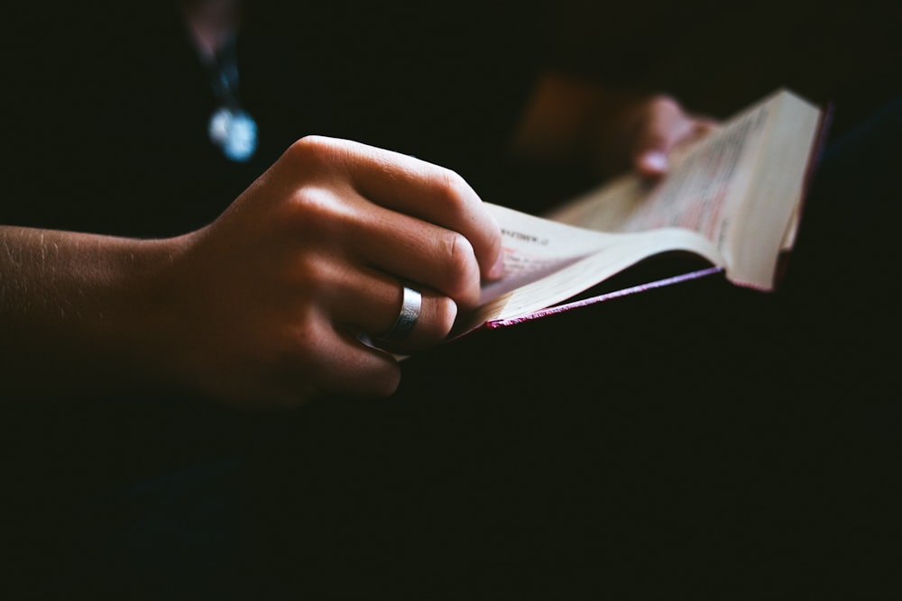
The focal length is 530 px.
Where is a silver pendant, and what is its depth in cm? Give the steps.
Position in the image: (234, 133)
Endpoints: (216, 109), (250, 157)
Apparent span = sqrt((250 - 216)**2 + (157 - 109)**2) = 59 px
True span ~ 3.1 cm
Distance from the camera = focal length * true span / apparent span = 530 * 3.1 / 59 = 27.8 cm
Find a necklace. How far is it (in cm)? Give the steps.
Position in the image: (230, 108)
Endpoints: (225, 39), (239, 161)
Apparent span = sqrt((239 - 225)**2 + (161 - 39)**2) = 123 px
True span ~ 6.7 cm
Distance from the camera = focal length * true span / apparent span = 530 * 6.7 / 123 = 28.9 cm
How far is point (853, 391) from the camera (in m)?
0.19
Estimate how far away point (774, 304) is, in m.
0.21
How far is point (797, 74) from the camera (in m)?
0.41
